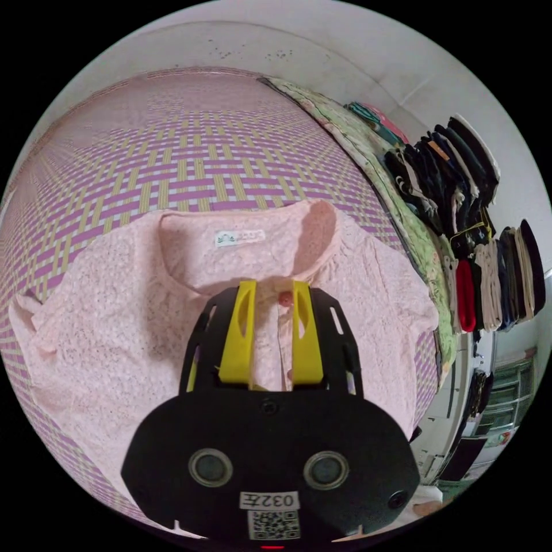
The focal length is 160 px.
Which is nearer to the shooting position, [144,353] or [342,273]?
[144,353]

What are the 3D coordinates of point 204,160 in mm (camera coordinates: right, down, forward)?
(-108, -176, 181)

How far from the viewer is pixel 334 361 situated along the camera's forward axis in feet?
0.220

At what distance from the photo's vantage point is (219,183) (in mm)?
177

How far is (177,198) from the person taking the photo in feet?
0.497

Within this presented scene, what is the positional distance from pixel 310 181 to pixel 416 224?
34.5cm

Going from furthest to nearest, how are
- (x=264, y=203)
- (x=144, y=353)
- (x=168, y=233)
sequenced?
(x=264, y=203) → (x=168, y=233) → (x=144, y=353)

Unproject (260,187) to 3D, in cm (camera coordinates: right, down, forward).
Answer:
(-2.5, -12.9, 19.9)

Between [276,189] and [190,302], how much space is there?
0.187 m

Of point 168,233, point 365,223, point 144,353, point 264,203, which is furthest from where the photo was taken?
point 365,223

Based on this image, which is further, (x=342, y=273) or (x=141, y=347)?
(x=342, y=273)

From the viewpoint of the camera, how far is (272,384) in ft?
0.424

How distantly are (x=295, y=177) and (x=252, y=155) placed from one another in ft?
0.272

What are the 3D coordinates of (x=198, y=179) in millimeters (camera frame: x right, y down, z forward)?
(-103, -131, 168)

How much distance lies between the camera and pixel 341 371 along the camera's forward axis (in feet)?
0.205

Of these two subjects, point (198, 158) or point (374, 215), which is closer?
point (198, 158)

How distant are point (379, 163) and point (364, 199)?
24.3cm

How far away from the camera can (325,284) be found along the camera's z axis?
0.624 ft

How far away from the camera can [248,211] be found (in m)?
0.179

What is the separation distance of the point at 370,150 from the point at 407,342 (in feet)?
1.909

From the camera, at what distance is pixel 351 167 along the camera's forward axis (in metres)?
0.351

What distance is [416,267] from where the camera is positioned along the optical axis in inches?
12.61

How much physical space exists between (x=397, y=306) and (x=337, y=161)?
366 millimetres
